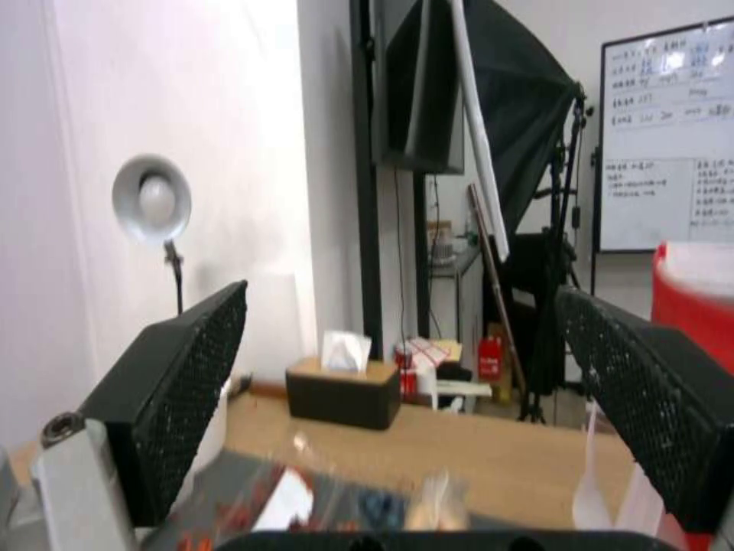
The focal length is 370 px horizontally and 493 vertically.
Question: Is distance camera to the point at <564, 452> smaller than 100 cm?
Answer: yes

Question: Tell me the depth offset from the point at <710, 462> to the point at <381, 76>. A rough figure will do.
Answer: Approximately 74 cm.

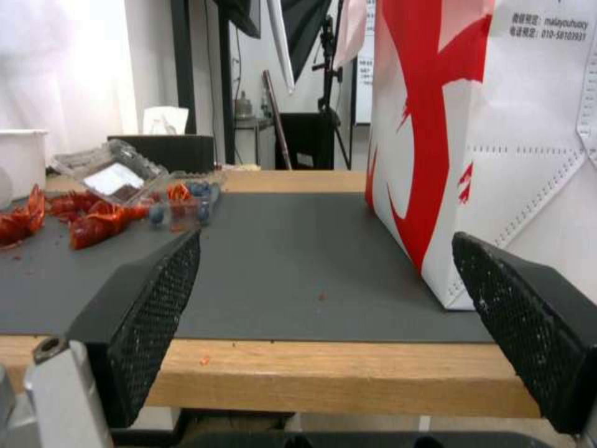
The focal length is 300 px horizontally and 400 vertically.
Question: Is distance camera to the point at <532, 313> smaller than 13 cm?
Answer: yes

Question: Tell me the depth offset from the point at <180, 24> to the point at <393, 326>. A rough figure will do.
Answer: Approximately -67 cm.

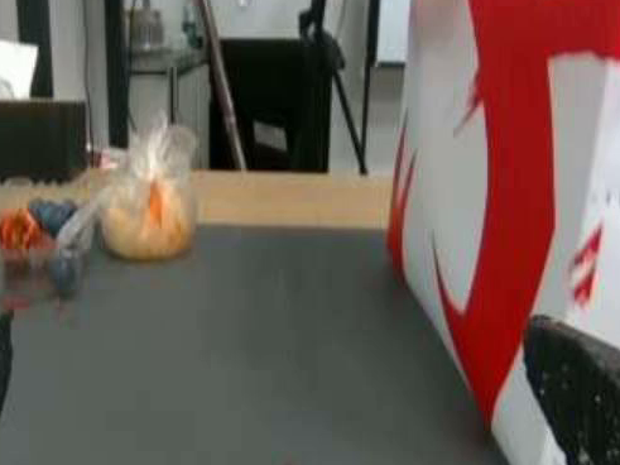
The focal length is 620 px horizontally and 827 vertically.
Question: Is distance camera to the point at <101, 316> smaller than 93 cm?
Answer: yes

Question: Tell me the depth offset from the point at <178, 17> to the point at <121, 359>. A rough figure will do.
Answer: Approximately -232 cm.

